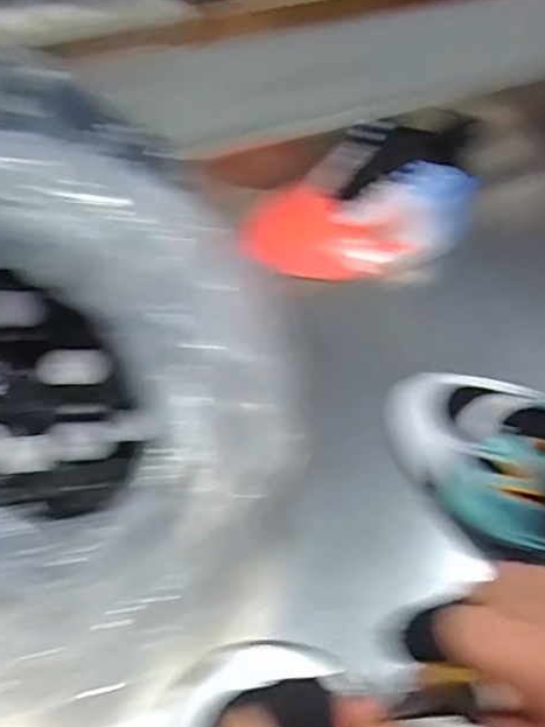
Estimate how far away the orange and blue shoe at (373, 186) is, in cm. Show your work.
Opposite edges: (248, 212), (471, 212)
Real size parallel to the image plane ≈ 19.4 cm
Size in pixels = 471 - 248 = 223 px
Focal length ≈ 670 px
Depth = focal length × real size / size in pixels = 670 × 19.4 / 223 = 58.3 cm
